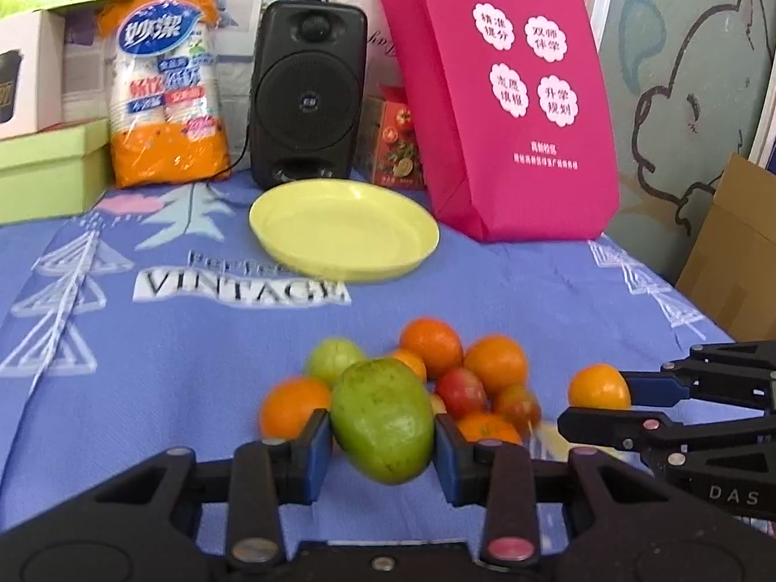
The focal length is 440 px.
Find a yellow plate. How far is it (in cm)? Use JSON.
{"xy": [334, 229], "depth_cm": 42.7}
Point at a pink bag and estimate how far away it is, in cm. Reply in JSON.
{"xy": [497, 49], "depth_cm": 46.1}
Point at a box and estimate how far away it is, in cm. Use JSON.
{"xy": [751, 301], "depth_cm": 81.3}
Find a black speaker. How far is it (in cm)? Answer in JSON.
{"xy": [307, 78], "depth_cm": 42.6}
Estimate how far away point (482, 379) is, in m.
0.257
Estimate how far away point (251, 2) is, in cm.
44.4
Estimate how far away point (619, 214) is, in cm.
88.4
